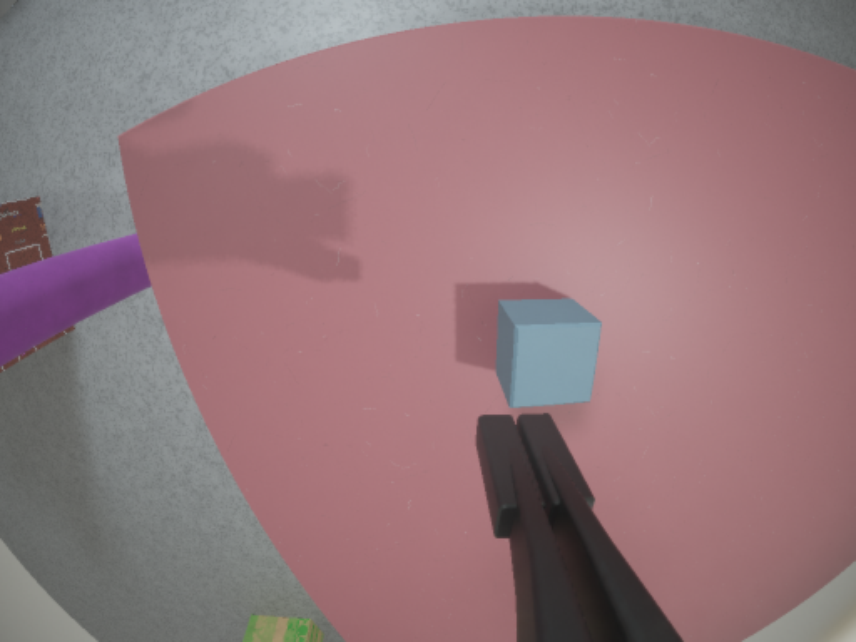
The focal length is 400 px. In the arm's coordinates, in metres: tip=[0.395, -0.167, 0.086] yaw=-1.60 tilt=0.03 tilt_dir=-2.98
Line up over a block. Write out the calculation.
Block: pixel (545, 351)
Where the gripper would land: (470, 312)
Error right in the image ≈ 0.027 m
Error up in the image ≈ -0.004 m
Image right, in the arm's axes = (cos(yaw), sin(yaw)) = (cos(-1.60), sin(-1.60)) = (-0.029, -1.000)
Image up, in the arm's axes = (-sin(yaw), cos(yaw)) = (1.000, -0.029)
Move = error right × image right + error up × image up = 0.027 × (-0.029, -1.000) + (-0.004) × (1.000, -0.029) = (-0.005, -0.027) m
New position = tip + move = (0.395, -0.167) + (-0.005, -0.027) = (0.390, -0.194) m
Distance to move = √((-0.005)² + (-0.027)²) = 0.027 m
Already lined up (within 0.02 m)? 0.027 ≥ 0.02, so no
